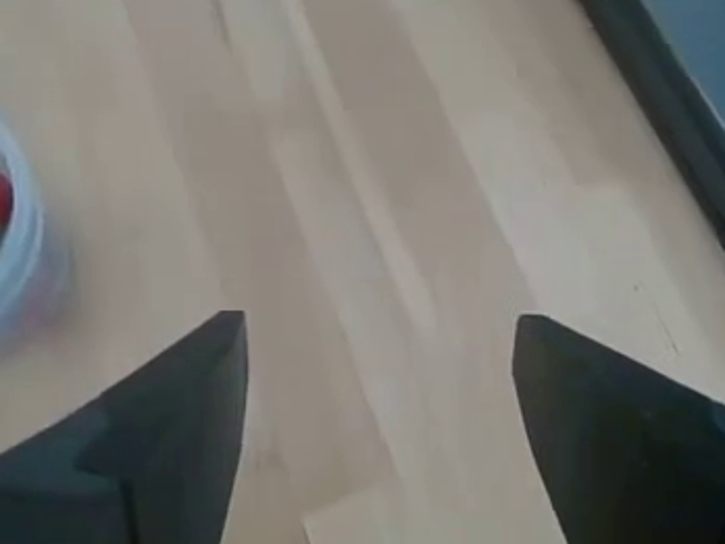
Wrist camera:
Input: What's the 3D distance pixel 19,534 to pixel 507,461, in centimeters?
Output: Roughly 28.7 centimeters
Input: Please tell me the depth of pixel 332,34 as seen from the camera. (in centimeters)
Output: Roughly 36.9 centimeters
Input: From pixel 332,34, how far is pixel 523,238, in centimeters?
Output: Roughly 15.4 centimeters
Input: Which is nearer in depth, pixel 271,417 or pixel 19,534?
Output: Pixel 19,534
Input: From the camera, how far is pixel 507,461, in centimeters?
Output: Roughly 30.7 centimeters
